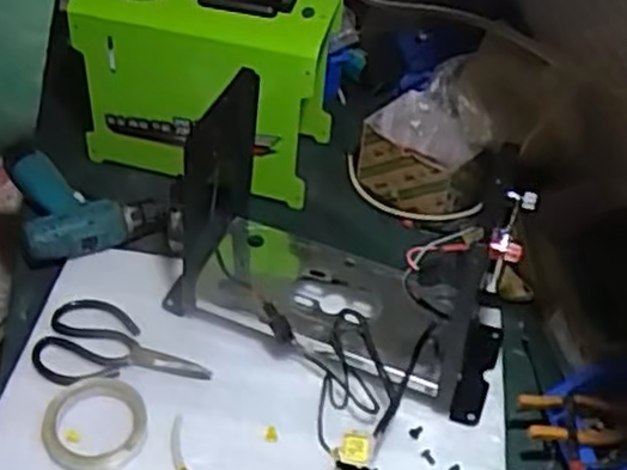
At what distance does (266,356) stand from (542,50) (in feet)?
1.622

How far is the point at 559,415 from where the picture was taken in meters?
0.841

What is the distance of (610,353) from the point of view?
0.888m

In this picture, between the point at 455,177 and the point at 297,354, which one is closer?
the point at 297,354

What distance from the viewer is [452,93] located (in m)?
1.073

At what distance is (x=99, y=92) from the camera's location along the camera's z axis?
1.016 meters

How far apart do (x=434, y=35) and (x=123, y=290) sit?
25.44 inches

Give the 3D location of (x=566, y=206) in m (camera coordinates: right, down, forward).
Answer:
(0.303, -0.035, 1.030)

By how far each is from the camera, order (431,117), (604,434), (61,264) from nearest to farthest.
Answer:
(604,434), (61,264), (431,117)

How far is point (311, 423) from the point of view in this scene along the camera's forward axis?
850 millimetres

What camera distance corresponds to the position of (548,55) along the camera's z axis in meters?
1.016

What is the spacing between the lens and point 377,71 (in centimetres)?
141.4

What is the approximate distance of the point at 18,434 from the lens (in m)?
0.810

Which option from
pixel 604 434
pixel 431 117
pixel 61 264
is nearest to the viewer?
pixel 604 434

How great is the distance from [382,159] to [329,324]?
27.6cm

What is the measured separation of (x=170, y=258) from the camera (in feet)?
3.241

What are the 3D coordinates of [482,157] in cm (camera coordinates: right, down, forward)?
(20.7, -9.6, 104.2)

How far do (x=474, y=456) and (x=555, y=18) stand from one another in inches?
33.18

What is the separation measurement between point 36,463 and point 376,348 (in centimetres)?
35.2

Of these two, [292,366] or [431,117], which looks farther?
[431,117]

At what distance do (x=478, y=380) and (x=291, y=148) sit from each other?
0.346 metres

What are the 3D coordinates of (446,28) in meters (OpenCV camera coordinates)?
(0.199, -0.310, 1.257)
